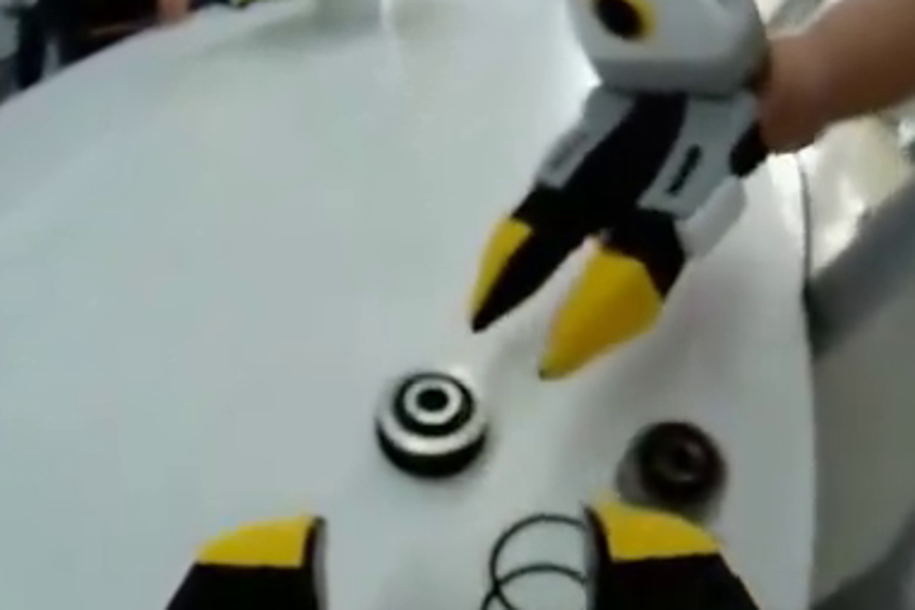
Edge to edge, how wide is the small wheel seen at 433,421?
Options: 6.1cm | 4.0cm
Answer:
4.0cm
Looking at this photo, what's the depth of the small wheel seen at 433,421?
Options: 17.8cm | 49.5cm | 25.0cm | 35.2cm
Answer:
17.8cm
